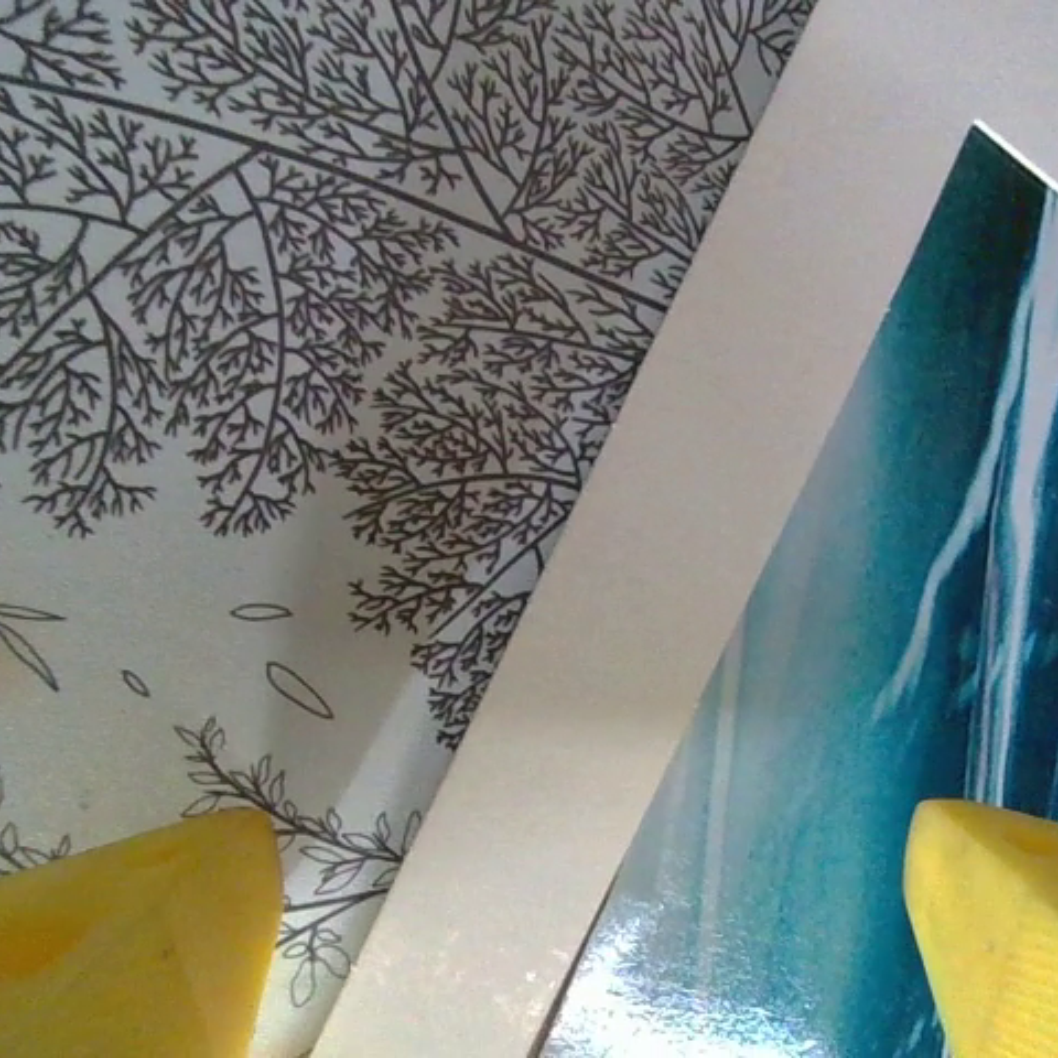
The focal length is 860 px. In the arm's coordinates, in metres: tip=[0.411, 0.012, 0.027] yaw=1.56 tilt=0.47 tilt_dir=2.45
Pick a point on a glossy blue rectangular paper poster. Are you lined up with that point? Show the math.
Glossy blue rectangular paper poster: pixel (1015, 605)
Where the gripper would land: (569, 809)
Gap right in the image ≈ 0.064 m
Gap up in the image ≈ 0.021 m
Image right, in the arm's axes = (cos(yaw), sin(yaw)) = (cos(1.56), sin(1.56)) = (0.011, 1.000)
Image up, in the arm's axes = (-sin(yaw), cos(yaw)) = (-1.000, 0.011)
Move = gap right · image right + gap up · image up = 0.064 · (0.011, 1.000) + 0.021 · (-1.000, 0.011) = (-0.020, 0.064) m
Target = tip + move = (0.411, 0.012) + (-0.020, 0.064) = (0.391, 0.076) m
Length of the move = √((-0.020)² + 0.064²) = 0.067 m
Lined up (within 0.02 m)? 0.067 ≥ 0.02, so no
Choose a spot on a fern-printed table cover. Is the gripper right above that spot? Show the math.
Fern-printed table cover: pixel (270, 298)
Where the gripper would land: (569, 809)
Gap right in the image ≈ -0.031 m
Gap up in the image ≈ 0.059 m
Image right, in the arm's axes = (cos(yaw), sin(yaw)) = (cos(1.56), sin(1.56)) = (0.011, 1.000)
Image up, in the arm's axes = (-sin(yaw), cos(yaw)) = (-1.000, 0.011)
Move = gap right · image right + gap up · image up = -0.031 · (0.011, 1.000) + 0.059 · (-1.000, 0.011) = (-0.059, -0.030) m
Target = tip + move = (0.411, 0.012) + (-0.059, -0.030) = (0.352, -0.018) m
Length of the move = √((-0.059)² + (-0.030)²) = 0.066 m
Lined up (within 0.02 m)? 0.066 ≥ 0.02, so no
